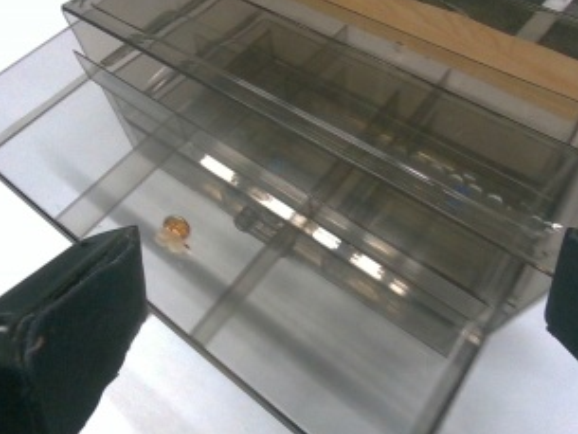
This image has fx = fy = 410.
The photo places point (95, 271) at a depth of 7.0 cm.
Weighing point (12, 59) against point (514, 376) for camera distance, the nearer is point (514, 376).
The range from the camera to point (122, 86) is 20.4 cm.
